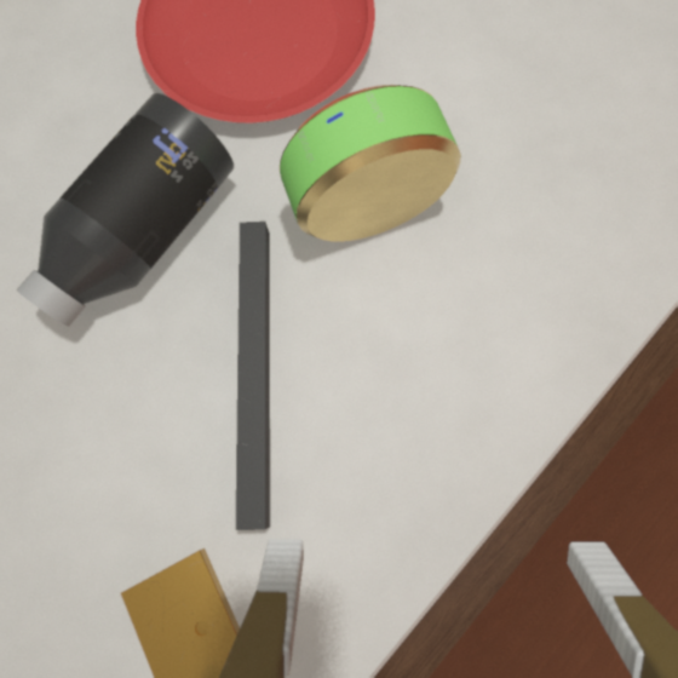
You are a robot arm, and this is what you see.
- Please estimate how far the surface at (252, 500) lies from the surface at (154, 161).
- About 0.17 m
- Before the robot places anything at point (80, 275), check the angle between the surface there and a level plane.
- About 51°
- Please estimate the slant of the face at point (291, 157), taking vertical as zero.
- About 31°
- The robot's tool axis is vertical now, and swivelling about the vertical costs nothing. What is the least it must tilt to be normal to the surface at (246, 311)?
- About 0°
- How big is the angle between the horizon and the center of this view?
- About 76°
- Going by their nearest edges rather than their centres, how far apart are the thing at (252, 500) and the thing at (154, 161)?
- About 0.02 m
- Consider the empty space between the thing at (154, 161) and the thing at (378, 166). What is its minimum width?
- About 0.03 m
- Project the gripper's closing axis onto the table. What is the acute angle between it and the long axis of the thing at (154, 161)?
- About 55°
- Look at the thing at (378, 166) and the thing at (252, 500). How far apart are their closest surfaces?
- About 0.02 m
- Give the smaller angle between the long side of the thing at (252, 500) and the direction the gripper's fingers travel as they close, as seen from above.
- About 88°
